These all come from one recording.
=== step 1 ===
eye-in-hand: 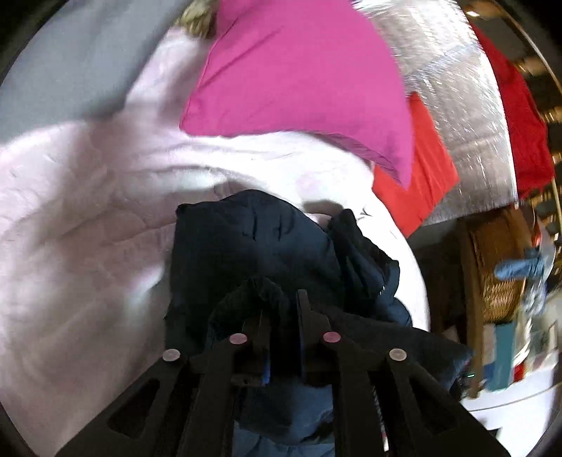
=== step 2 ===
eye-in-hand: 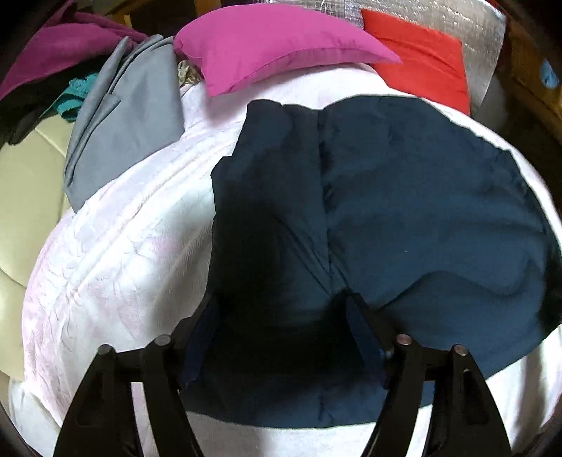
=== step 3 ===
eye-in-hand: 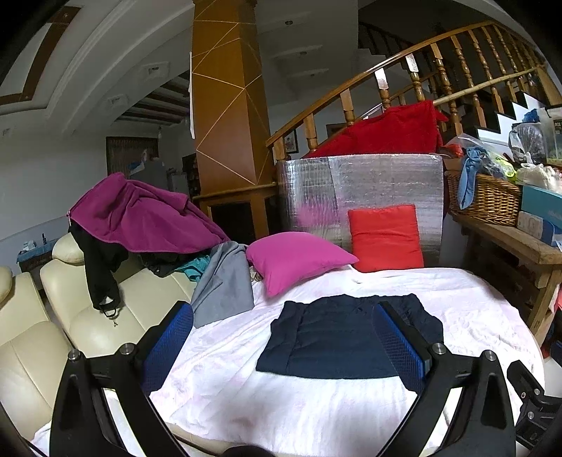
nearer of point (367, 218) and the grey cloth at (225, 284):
The grey cloth at (225, 284)
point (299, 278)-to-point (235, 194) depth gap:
34.6 cm
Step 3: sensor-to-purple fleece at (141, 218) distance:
64.5 cm
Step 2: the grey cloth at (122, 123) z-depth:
25.8 cm
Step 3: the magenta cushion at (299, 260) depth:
80.2 cm
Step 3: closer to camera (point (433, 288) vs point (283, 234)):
Point (433, 288)
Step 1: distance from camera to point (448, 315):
79.8 cm
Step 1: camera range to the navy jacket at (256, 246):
15.7 cm
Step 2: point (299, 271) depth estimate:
11.6 cm
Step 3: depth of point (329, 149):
113.2 cm
